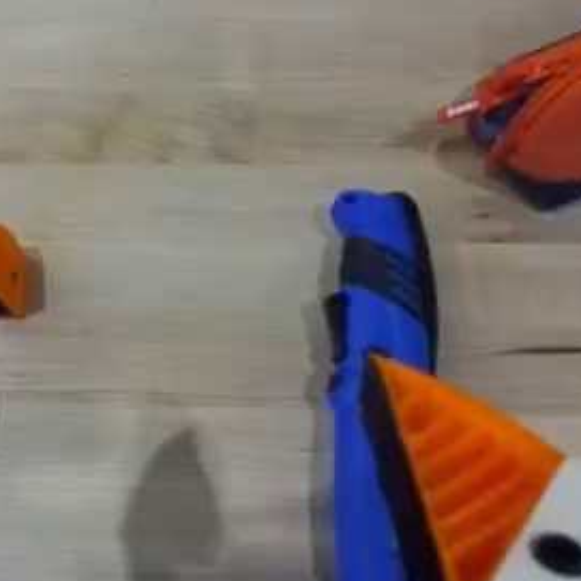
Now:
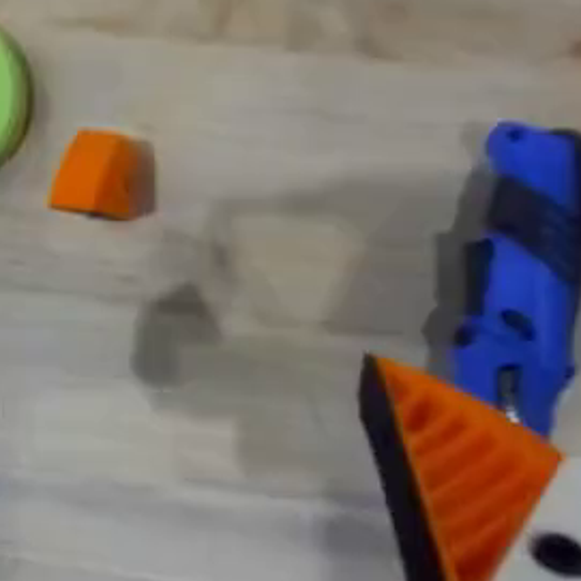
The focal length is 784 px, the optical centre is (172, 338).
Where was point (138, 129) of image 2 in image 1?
[26, 238]
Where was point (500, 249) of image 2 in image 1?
[354, 298]
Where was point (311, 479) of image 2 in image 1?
[217, 556]
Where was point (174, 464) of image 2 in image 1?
[76, 556]
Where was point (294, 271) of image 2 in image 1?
[178, 349]
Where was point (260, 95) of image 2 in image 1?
[133, 201]
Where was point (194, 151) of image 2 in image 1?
[77, 252]
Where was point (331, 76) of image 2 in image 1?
[193, 181]
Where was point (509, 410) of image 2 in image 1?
hidden
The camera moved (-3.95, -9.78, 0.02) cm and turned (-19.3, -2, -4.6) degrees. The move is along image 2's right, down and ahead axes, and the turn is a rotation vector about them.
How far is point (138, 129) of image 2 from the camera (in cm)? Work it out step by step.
Same point in image 1: (26, 238)
Lens distortion: small
Corrected for the turn = (26, 238) rotated by (19.3, 2, 4.6) degrees = (61, -64)
Shift in y = -64 - 129 = -193 px
Pixels from centre = -64 - 338 = -402 px
Depth = (focal length · move down - pixels from centre · move ahead) / shift = (784 · (-9.78) - (-402) · 0.02) / (-193) = (-7667.52 - (-8.04)) / (-193) = -7659.48 / (-193) = 39.7 cm
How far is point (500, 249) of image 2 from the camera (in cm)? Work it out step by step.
Same point in image 1: (354, 298)
Lens distortion: small
Corrected for the turn = (354, 298) rotated by (19.3, 2, 4.6) degrees = (412, 34)
Shift in y = 34 - 249 = -215 px
Pixels from centre = 34 - 338 = -304 px
Depth = (focal length · move down - pixels from centre · move ahead) / shift = (784 · (-9.78) - (-304) · 0.02) / (-215) = (-7667.52 - (-6.08)) / (-215) = -7661.44 / (-215) = 35.6 cm
